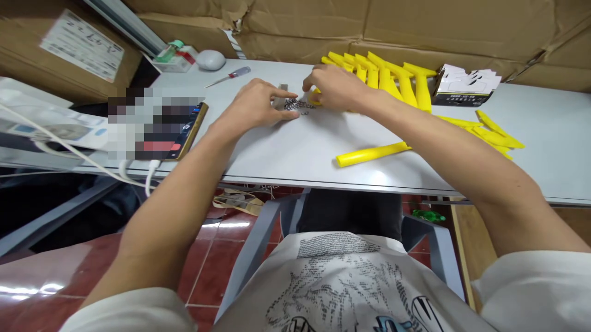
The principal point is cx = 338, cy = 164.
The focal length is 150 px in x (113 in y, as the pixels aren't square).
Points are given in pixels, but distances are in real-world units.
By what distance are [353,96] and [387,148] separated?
0.122m

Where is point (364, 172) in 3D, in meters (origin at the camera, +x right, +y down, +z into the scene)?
(0.047, 0.020, 0.267)

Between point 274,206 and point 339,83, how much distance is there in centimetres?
43.3

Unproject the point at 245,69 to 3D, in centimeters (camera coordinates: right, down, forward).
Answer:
(-20.8, -28.4, 33.3)

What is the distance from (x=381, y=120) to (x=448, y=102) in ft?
0.821

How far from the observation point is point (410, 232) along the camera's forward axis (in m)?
0.541

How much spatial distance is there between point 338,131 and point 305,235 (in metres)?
0.412

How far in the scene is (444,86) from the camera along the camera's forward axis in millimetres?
309

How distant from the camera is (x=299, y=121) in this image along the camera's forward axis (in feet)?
0.975

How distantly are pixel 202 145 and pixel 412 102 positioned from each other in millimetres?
375

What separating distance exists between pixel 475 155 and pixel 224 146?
309 mm

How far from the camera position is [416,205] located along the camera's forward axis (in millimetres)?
1095

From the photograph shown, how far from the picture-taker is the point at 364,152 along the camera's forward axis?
0.254m

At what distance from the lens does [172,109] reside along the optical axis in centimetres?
28.2

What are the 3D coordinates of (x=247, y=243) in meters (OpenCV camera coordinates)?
(-0.225, 0.262, 0.369)

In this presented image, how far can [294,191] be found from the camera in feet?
3.422

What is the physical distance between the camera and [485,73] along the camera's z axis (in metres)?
0.311

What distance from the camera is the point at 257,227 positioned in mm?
392
